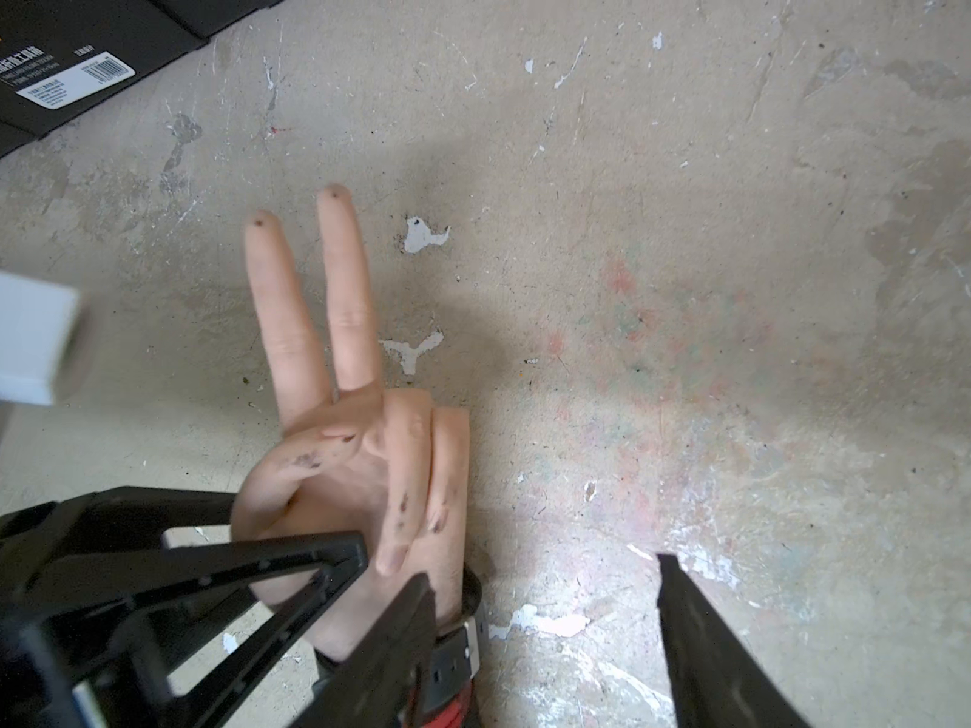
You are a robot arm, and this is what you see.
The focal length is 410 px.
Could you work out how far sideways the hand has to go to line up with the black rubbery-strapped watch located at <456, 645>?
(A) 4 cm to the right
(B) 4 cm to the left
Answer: (B)
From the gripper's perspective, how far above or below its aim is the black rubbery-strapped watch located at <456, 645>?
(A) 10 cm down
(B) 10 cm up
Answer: (A)
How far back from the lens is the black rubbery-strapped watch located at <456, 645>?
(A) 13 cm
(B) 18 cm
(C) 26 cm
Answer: (B)
